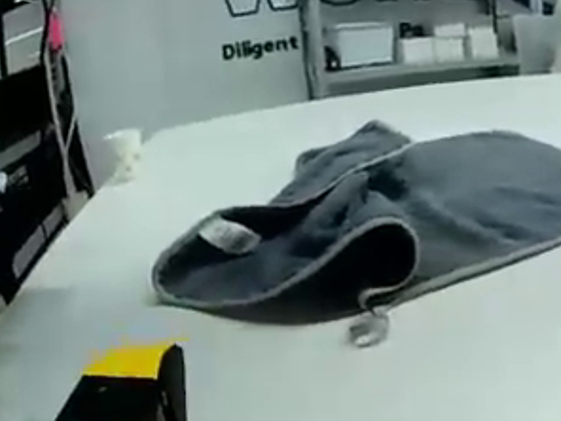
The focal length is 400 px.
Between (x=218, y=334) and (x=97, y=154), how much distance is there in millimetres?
2769

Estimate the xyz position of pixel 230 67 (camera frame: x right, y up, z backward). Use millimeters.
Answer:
(-391, 969, -2681)

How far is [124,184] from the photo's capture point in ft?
2.338

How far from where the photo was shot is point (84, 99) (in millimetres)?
2531

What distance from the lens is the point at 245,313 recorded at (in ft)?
1.018

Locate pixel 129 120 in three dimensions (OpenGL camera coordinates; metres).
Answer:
(-1.098, 0.585, -2.657)

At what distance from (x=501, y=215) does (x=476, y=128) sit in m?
0.366

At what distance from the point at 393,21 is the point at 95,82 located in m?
2.204

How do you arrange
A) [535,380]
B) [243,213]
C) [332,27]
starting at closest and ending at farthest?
[535,380], [243,213], [332,27]

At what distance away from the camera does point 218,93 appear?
2.737 m

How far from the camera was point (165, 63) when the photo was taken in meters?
2.588

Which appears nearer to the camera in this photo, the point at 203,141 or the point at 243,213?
the point at 243,213

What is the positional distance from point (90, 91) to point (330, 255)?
2.780 meters

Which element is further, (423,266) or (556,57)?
(556,57)

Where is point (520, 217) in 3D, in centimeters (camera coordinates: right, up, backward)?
(22.7, -1.0, -33.5)

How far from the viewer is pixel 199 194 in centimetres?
57.8

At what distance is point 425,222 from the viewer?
1.196 feet

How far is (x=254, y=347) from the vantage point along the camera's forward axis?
0.896ft

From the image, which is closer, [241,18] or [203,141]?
[203,141]

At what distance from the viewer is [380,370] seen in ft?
0.751

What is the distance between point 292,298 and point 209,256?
0.108m

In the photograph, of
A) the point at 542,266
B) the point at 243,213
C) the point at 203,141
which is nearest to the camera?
the point at 542,266

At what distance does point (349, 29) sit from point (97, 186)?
81.72 inches
